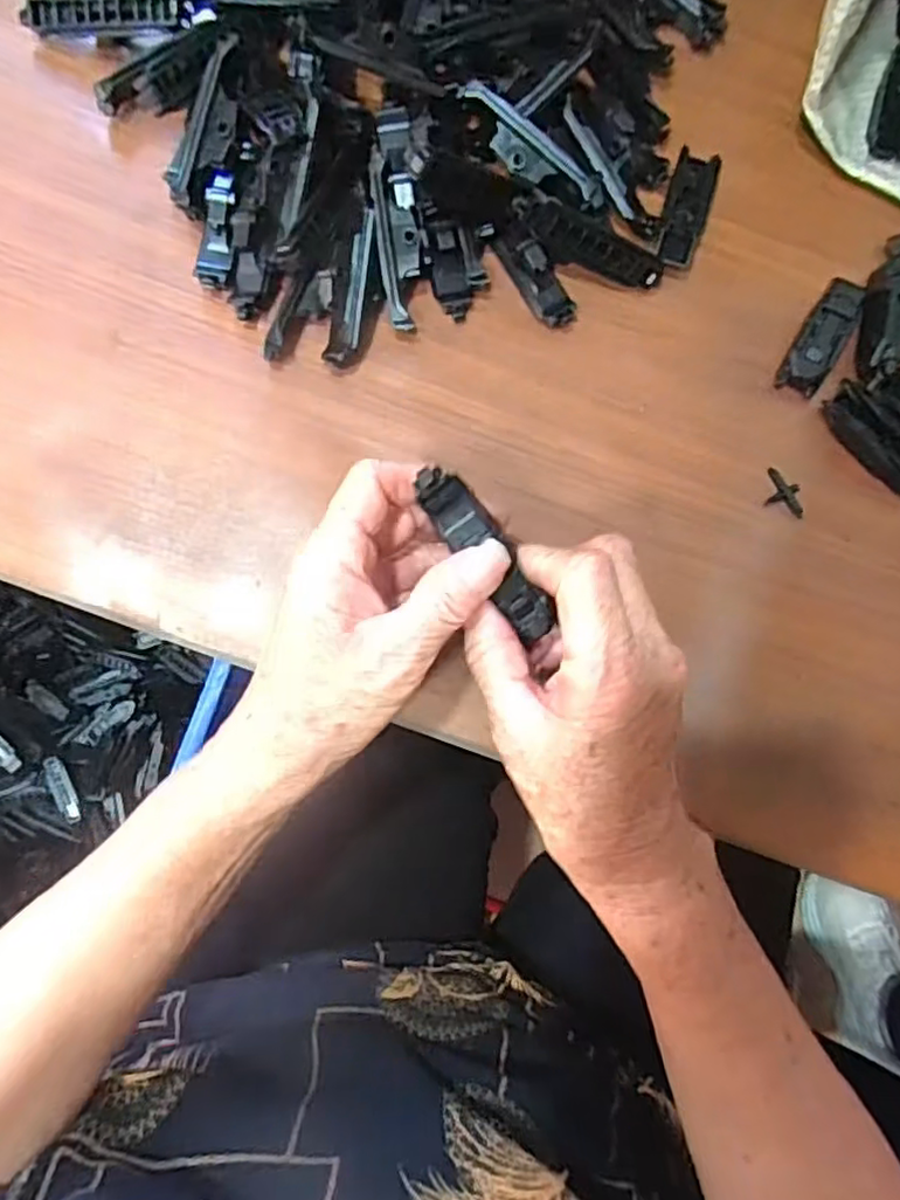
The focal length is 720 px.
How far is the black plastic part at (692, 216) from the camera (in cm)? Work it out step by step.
Edges: (700, 158), (669, 269)
Actual size: about 5.9 cm
Apparent size = sqrt((700 - 669)^2 + (269 - 158)^2) = 115 px
Distance from the camera = focal length * actual size / apparent size = 720 * 5.9 / 115 = 36.9 cm
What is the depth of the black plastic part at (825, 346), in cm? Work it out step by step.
Edges: (854, 282), (792, 390)
Actual size: about 6.3 cm
Apparent size = sqrt((854 - 792)^2 + (390 - 282)^2) = 125 px
Distance from the camera = focal length * actual size / apparent size = 720 * 6.3 / 125 = 36.3 cm
